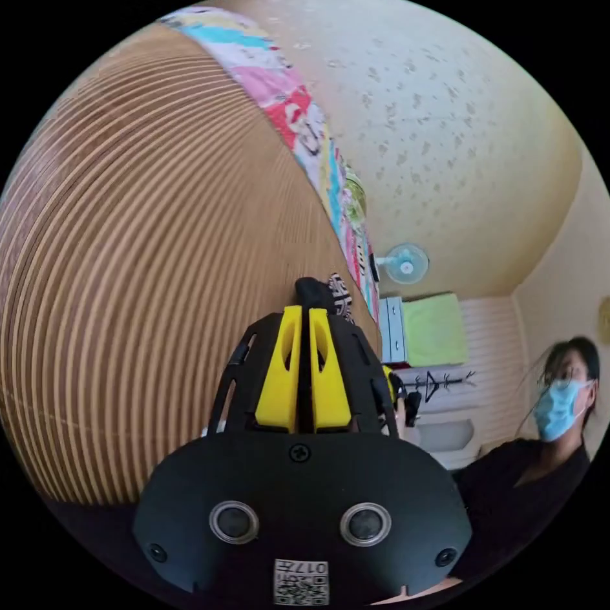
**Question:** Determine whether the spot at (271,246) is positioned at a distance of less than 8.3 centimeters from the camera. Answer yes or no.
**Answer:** No

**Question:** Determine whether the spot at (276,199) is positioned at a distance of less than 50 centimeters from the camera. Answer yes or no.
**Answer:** Yes

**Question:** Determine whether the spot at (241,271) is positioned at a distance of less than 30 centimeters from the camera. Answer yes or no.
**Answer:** Yes

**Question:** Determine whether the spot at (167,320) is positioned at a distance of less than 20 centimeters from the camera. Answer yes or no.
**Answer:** Yes

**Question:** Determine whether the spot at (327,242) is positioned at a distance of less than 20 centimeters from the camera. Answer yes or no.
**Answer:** No

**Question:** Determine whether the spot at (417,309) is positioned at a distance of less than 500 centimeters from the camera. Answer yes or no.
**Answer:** Yes

